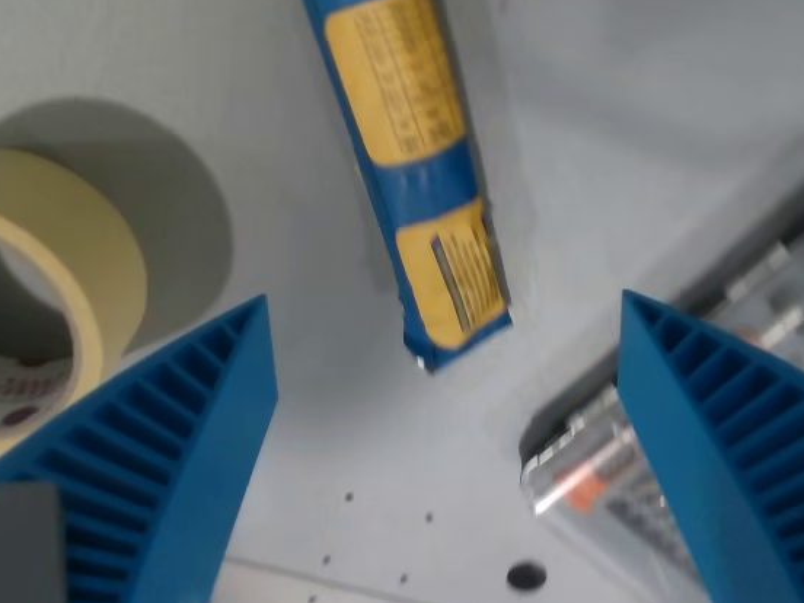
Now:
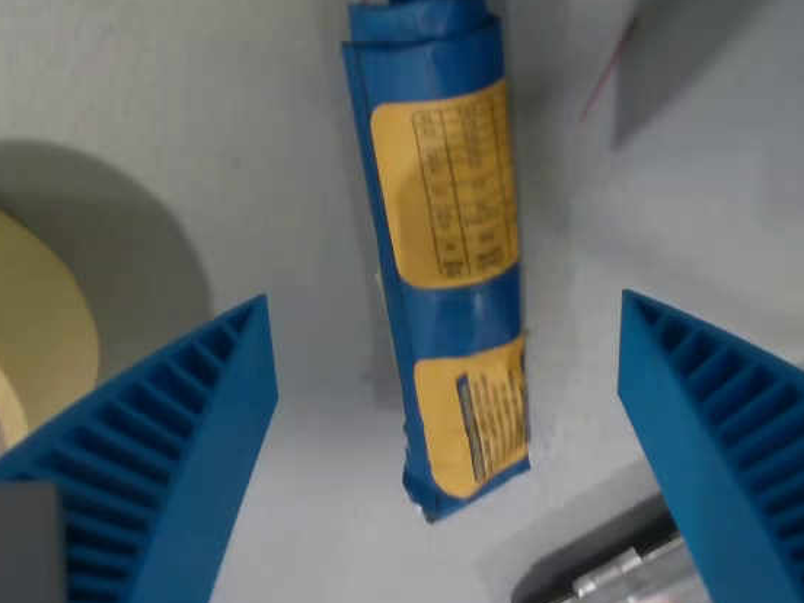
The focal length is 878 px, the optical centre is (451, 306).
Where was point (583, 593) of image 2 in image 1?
[575, 430]
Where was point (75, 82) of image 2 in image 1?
[94, 43]
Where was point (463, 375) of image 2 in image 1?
[436, 236]
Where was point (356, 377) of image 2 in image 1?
[356, 266]
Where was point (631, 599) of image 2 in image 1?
[614, 427]
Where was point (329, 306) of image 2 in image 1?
[324, 205]
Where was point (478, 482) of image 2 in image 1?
[465, 333]
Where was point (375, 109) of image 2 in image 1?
[326, 19]
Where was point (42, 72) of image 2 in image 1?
[68, 38]
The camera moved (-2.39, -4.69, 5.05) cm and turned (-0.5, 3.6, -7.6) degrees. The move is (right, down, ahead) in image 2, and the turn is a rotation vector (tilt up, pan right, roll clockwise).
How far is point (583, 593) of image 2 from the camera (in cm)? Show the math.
Same point in image 1: (575, 430)
Lens distortion: small
Without the rotation = (575, 430) rotated by (0.5, -3.6, 7.6) degrees = (502, 433)
Disparity in y = 433 - 593 = -160 px
Pixels from centre = 433 - 306 = 127 px
Depth = (focal length * move down - pixels from centre * move ahead) / disparity = (878 * (-4.69) - 127 * 5.05) / (-160) = (-4117.82 - 641.35) / (-160) = -4759.17 / (-160) = 29.7 cm
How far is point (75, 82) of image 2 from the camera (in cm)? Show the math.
Same point in image 1: (94, 43)
Lens distortion: small
Without the rotation = (94, 43) rotated by (0.5, -3.6, 7.6) degrees = (67, -23)
Disparity in y = -23 - 82 = -105 px
Pixels from centre = -23 - 306 = -329 px
Depth = (focal length * move down - pixels from centre * move ahead) / disparity = (878 * (-4.69) - (-329) * 5.05) / (-105) = (-4117.82 - (-1661.45)) / (-105) = -2456.37 / (-105) = 23.4 cm
